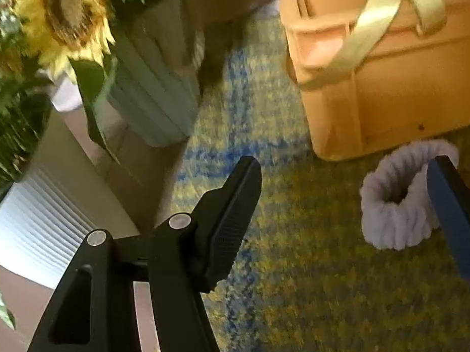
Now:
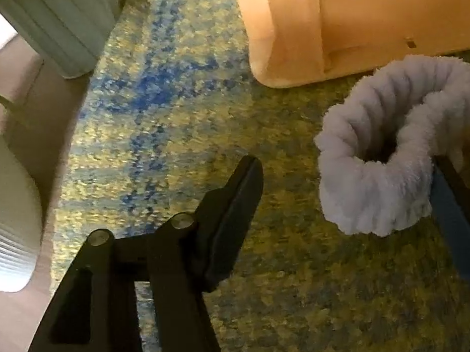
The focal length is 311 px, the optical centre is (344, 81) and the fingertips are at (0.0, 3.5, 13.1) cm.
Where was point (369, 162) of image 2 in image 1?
[388, 203]
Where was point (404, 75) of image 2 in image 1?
[410, 153]
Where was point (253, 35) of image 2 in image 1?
[313, 126]
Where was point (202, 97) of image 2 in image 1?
[278, 167]
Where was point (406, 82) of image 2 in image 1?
[411, 158]
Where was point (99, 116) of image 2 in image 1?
[197, 179]
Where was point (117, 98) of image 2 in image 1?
[211, 166]
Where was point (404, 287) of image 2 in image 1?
[414, 281]
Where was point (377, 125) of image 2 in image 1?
[395, 183]
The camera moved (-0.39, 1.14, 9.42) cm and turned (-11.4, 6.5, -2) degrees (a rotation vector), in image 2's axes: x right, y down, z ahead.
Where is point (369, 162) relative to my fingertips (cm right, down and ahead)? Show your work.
Match in image 1: (388, 203)
Lens distortion: too large to triangulate
Depth ≈ 10.1 cm
Right of the camera = (x − centre x) × depth ÷ focal length = (369 − 344) × 10.1 ÷ 311 = 0.8 cm
Down from the camera = (y − centre y) × depth ÷ focal length = (162 − 81) × 10.1 ÷ 311 = 2.6 cm
From the fingertips = (right, down, depth) − fingertips = (0.8, 2.6, 10.1) − (0.0, 3.5, 13.1) = (0.8, -0.9, -3.0) cm
If I closed now, would that point be between the fingertips? maybe
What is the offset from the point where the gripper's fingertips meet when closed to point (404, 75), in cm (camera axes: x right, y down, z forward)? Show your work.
Match in image 1: (410, 153)
Lens distortion: too large to triangulate
Depth ≈ 12.5 cm
Right of the camera = (x − centre x) × depth ÷ focal length = (404 − 344) × 12.5 ÷ 311 = 2.4 cm
Down from the camera = (y − centre y) × depth ÷ focal length = (75 − 81) × 12.5 ÷ 311 = -0.2 cm
From the fingertips = (right, down, depth) − fingertips = (2.4, -0.2, 12.5) − (0.0, 3.5, 13.1) = (2.4, -3.7, -0.6) cm
If I closed now, would that point be between the fingertips? no
